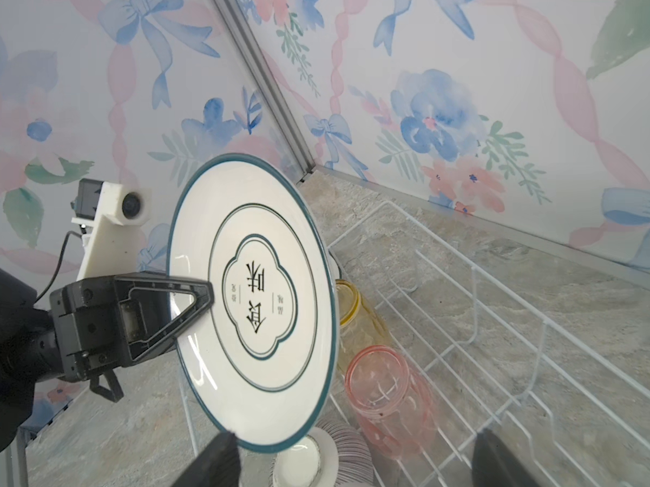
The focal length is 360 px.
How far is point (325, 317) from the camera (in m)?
0.195
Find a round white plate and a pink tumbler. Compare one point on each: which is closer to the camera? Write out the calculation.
Round white plate: pixel (258, 351), depth ≈ 24.3 cm
Pink tumbler: pixel (388, 389), depth ≈ 32.8 cm
Compare the depths: 24.3 < 32.8
Closer: round white plate
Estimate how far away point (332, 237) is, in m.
0.659
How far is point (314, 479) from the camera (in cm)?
32.9
